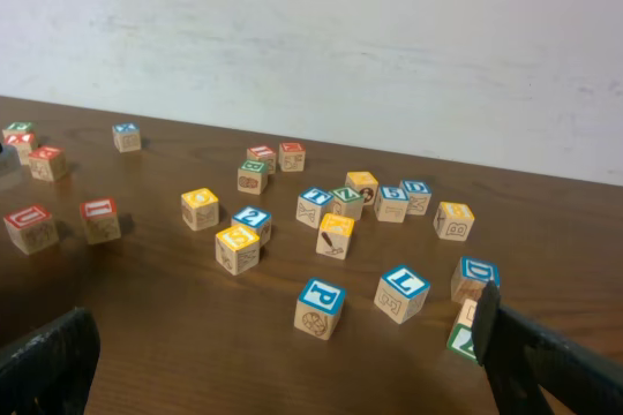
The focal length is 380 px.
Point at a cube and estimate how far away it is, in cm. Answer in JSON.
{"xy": [318, 307], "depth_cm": 27.9}
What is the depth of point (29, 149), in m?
0.468
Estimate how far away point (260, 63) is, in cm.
57.3
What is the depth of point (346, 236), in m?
0.358
